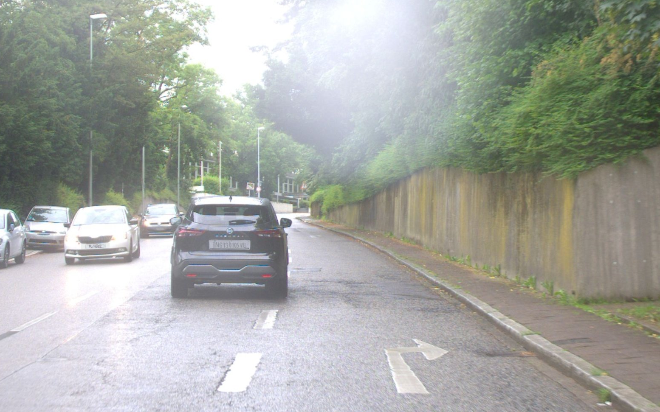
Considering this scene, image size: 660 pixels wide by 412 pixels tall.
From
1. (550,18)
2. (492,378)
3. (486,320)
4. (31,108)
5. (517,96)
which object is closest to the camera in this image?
(492,378)

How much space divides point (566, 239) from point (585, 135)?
6.73 feet

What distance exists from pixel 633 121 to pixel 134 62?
6070 cm

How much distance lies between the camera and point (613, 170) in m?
19.6

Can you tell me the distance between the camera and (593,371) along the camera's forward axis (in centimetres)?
1255

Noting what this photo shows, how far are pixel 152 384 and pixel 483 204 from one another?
21053mm

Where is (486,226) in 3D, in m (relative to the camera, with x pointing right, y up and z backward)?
(3.37, -0.45, -31.49)

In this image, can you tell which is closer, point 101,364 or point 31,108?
point 101,364

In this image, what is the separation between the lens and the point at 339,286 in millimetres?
26348

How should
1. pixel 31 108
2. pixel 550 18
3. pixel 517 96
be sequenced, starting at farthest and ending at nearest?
pixel 31 108 → pixel 517 96 → pixel 550 18

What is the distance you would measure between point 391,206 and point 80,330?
46.2 m

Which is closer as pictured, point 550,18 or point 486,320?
point 486,320

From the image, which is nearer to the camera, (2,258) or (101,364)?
(101,364)

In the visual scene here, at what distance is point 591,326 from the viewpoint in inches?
652

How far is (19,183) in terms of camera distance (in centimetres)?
5110

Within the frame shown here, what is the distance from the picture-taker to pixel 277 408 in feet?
34.8

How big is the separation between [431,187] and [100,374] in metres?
33.8

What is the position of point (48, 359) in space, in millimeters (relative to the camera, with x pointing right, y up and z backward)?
(-2700, -1468, -13908)

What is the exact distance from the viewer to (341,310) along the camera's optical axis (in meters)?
20.4

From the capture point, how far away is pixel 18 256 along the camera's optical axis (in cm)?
3599

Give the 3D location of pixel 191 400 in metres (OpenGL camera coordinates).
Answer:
(-1.05, -1.47, -11.02)

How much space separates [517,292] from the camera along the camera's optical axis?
75.8ft

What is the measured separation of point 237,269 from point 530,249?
5824 millimetres
